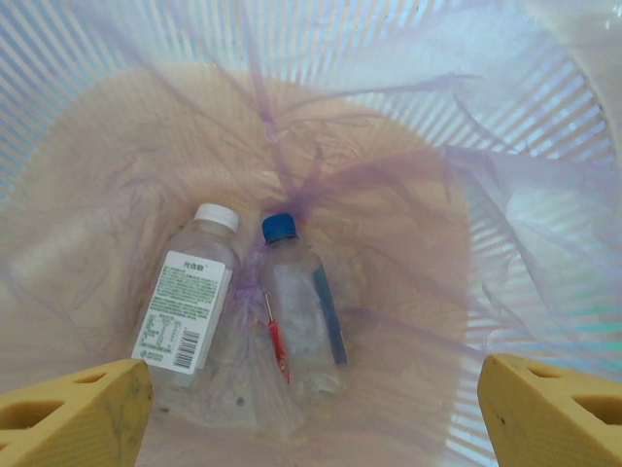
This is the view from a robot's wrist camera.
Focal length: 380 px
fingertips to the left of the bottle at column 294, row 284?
no
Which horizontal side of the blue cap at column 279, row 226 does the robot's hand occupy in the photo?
right
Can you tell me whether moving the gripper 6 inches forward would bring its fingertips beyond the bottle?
no
